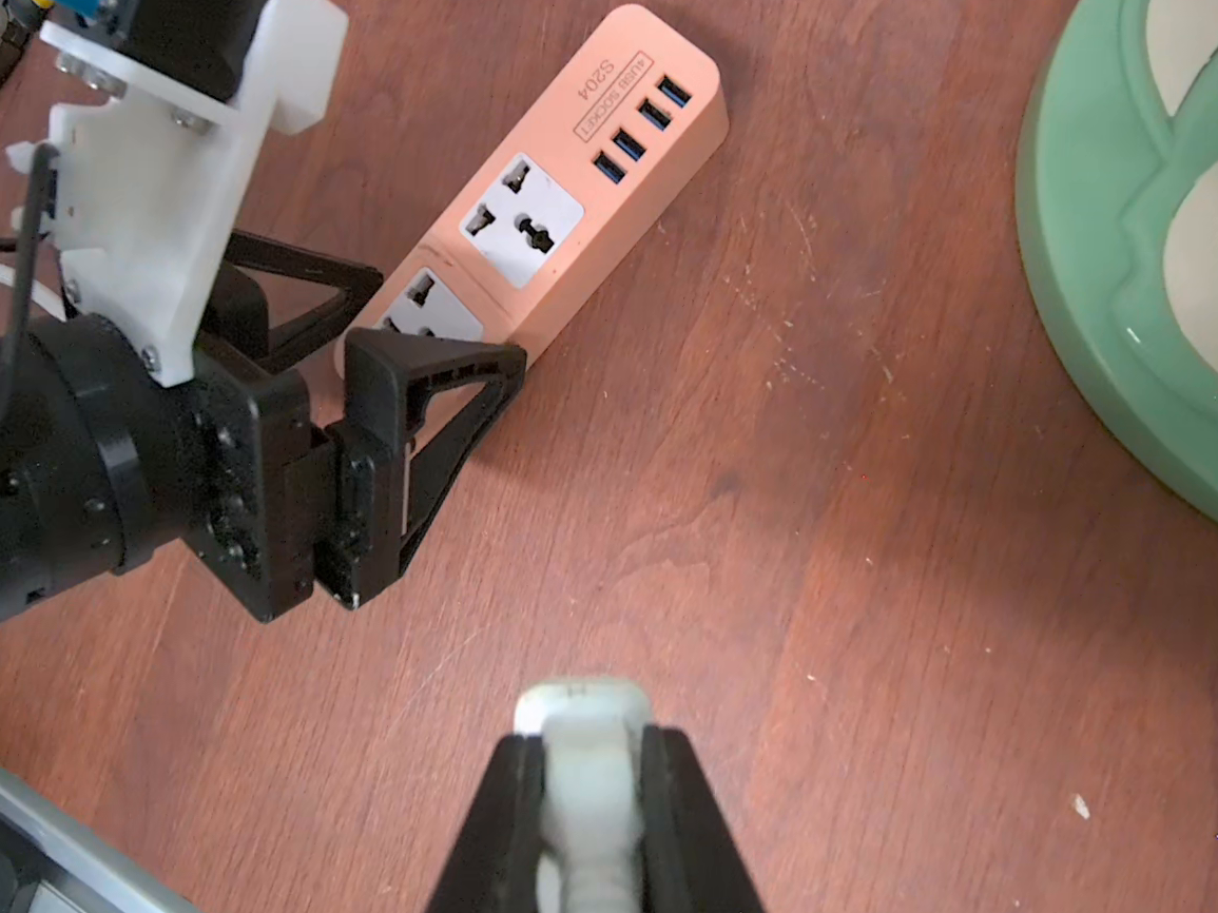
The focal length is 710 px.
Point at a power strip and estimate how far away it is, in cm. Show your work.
Pixel: (626, 123)
Opposite edges: (491, 155), (618, 262)
Span in the image = √((618 - 491)² + (262 - 155)²) = 166 px
Actual span ≈ 5.5 cm
Distance from the camera = focal length × actual span / span in the image = 710 × 5.5 / 166 = 23.5 cm
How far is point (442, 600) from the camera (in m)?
0.259
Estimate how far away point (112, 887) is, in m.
0.274
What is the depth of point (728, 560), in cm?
23.6
